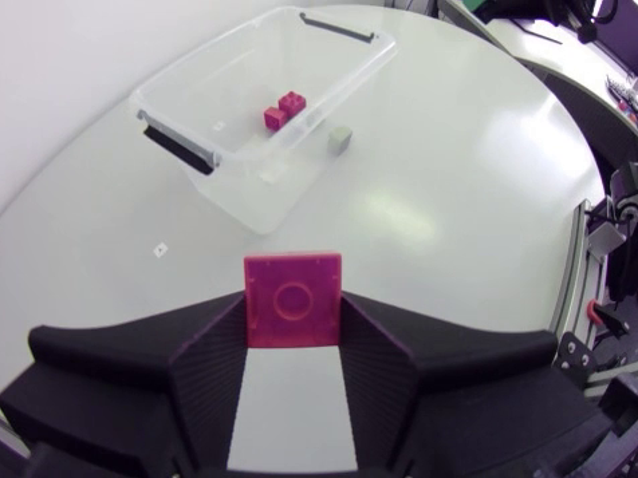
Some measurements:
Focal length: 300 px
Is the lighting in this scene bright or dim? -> bright
Pick the nearer of the container seen at (199, 79) and point (117, 200). -> The container seen at (199, 79)
need distance point (46, 228) to the container seen at (199, 79) -> 0.370 metres
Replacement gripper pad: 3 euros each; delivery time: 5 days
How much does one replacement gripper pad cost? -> 3 euros
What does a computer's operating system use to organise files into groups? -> folders, also called directories
What is the depth value of point (310, 50)? -> 0.391 metres
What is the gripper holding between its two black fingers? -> a pinkish-red block
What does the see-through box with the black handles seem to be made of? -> clear plastic
Looking at this photo, what's the depth of point (310, 280)? -> 0.098 metres
